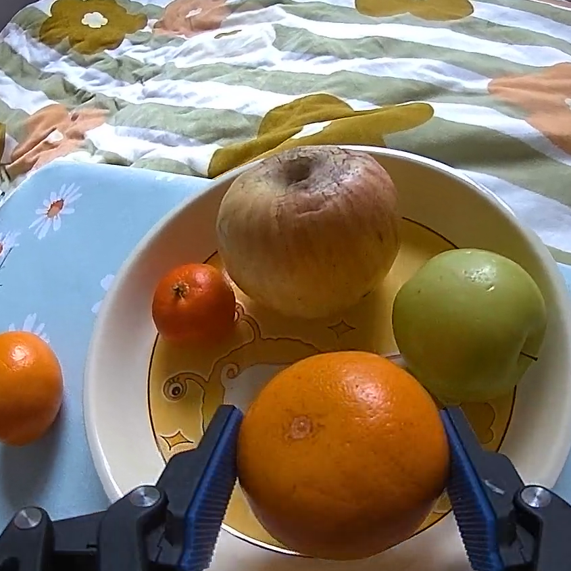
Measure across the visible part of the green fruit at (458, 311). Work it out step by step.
Real size ≈ 5.1 cm
Endpoints: (417, 270), (522, 375)
Size in pixels = √((522 − 417)² + (375 − 270)²) = 148 px
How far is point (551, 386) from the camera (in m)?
0.133
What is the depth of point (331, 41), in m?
0.660
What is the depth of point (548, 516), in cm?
6.8
